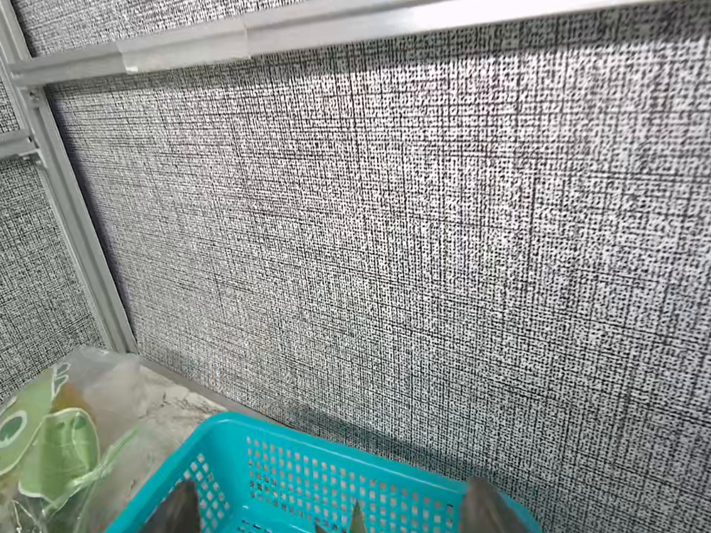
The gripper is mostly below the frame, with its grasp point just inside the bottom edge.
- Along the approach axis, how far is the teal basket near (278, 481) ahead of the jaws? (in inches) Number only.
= 10.3
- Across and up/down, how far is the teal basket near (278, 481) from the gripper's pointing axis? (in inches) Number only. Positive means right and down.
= [-2.5, 12.9]
